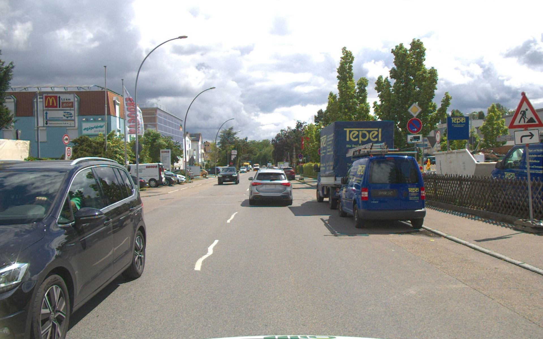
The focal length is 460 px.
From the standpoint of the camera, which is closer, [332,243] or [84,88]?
[332,243]

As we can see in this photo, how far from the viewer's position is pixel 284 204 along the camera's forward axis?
19171 millimetres

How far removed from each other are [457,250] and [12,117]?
1722 centimetres

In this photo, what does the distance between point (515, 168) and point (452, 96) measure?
1839cm

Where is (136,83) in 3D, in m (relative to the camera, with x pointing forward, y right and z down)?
(30.64, -9.33, -5.33)

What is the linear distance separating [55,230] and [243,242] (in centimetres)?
574

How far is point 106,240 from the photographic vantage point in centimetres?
497

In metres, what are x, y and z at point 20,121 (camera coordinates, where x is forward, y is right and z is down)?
(18.27, -10.24, -1.74)

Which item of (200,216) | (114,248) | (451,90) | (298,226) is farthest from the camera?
(451,90)

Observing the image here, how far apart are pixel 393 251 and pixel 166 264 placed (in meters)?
4.06

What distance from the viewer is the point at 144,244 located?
21.7 ft

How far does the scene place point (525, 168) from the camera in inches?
490

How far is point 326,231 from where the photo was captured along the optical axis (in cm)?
1115

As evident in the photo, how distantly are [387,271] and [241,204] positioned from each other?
1252 centimetres

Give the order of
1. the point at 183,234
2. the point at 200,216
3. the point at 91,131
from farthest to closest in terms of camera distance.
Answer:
the point at 91,131 > the point at 200,216 > the point at 183,234

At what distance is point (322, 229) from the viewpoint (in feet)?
37.6

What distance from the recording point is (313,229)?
11490 mm

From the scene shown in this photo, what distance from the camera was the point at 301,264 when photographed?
24.0 ft

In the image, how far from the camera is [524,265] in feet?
23.9

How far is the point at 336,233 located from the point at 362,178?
1.63 m

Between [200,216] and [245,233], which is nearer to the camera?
[245,233]

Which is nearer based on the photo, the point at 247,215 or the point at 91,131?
the point at 247,215

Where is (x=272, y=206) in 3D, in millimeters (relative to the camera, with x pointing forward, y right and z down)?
(18327, -143, 1509)
